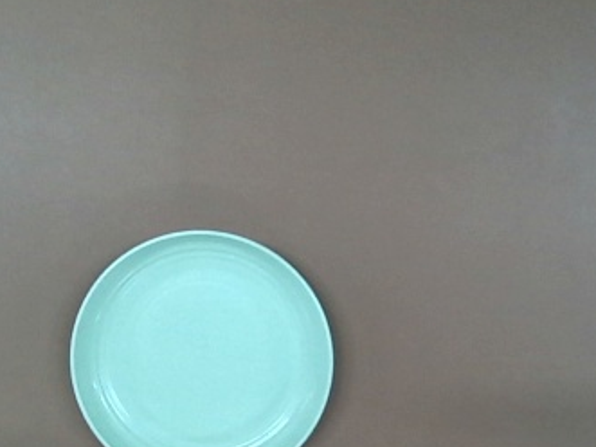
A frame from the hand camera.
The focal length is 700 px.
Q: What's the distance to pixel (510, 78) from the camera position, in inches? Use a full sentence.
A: The estimated depth of pixel (510, 78) from the camera is 21.5 inches.
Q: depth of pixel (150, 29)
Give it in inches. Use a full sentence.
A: As far as I can tell, pixel (150, 29) is 21.4 inches from the camera.
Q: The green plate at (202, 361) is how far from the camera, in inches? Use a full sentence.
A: Measured from the camera, the green plate at (202, 361) is 21.2 inches away.
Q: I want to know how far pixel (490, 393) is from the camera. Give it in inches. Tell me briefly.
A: Pixel (490, 393) sits 21.4 inches from the camera.
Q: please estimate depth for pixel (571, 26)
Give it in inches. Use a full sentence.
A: As far as I can tell, pixel (571, 26) is 21.6 inches from the camera.
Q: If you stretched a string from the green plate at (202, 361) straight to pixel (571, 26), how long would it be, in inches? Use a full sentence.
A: Between the green plate at (202, 361) and pixel (571, 26), the distance is 15.0 inches.
